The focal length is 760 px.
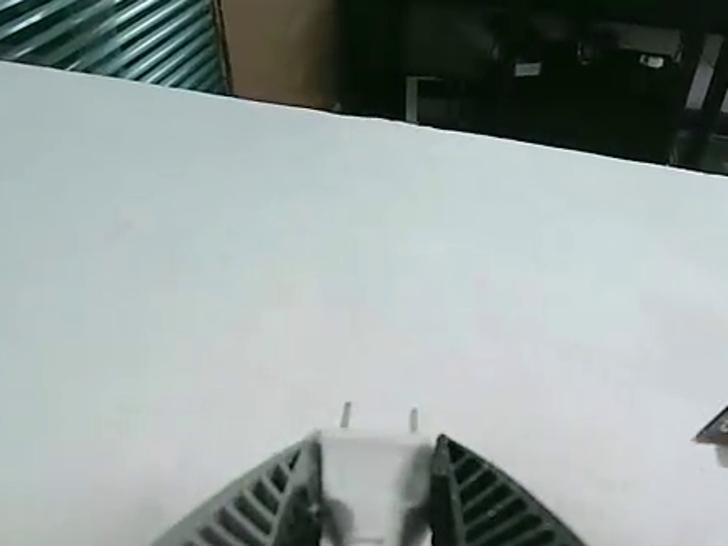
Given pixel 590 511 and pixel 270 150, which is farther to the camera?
pixel 270 150

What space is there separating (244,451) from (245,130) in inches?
6.85

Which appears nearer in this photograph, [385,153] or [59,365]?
[59,365]

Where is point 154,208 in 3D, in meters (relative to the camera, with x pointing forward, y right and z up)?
(0.311, -0.086, 0.026)

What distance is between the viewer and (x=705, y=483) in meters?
0.236

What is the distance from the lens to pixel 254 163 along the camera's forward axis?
33.8cm

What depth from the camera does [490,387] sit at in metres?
0.257

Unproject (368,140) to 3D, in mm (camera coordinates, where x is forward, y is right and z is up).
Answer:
(357, 2, 62)

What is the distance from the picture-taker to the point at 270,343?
0.265 m

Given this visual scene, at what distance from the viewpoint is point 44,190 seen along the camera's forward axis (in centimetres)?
31.5

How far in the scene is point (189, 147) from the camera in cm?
34.4

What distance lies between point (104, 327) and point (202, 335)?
1.35 inches

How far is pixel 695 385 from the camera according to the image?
0.865 feet

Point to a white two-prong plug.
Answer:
(368, 506)

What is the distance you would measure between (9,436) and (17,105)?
0.187m

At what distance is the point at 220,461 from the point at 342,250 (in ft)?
0.341

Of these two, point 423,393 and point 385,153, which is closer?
point 423,393

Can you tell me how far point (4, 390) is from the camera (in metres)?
0.244
